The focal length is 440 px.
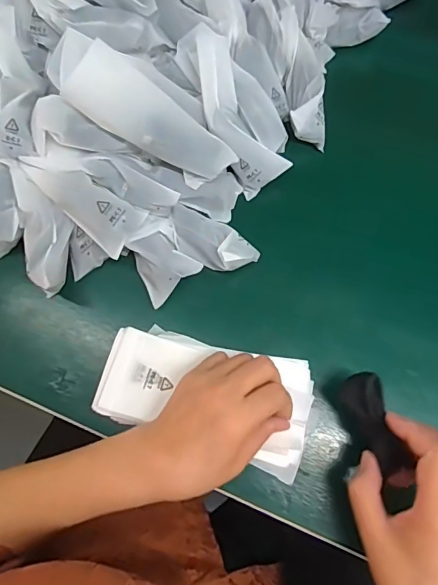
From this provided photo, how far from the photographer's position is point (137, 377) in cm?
39.2

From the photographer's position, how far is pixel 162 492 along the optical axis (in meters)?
0.323

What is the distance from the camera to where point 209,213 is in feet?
1.394

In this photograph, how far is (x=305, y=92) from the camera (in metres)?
0.427

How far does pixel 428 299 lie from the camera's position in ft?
1.398

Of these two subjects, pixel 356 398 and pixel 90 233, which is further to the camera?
pixel 90 233

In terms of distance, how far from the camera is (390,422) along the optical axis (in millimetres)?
329

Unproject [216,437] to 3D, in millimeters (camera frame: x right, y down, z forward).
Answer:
(-2, 101, 322)

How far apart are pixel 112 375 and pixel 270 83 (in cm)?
31.9

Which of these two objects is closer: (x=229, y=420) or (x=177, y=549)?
(x=229, y=420)

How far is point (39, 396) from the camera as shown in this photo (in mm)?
407

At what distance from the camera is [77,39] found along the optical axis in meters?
0.346

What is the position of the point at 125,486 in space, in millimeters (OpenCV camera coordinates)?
(-65, 134, 323)

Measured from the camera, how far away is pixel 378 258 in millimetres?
445

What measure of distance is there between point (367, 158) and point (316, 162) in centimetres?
5.3

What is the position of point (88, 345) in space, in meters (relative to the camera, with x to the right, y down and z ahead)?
(-0.120, 0.047, 0.415)

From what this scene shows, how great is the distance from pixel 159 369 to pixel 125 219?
0.135m

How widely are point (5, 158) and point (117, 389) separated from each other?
23.8 centimetres

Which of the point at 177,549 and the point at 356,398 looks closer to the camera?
the point at 356,398

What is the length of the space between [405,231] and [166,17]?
0.313 meters

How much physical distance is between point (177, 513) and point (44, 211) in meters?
0.301
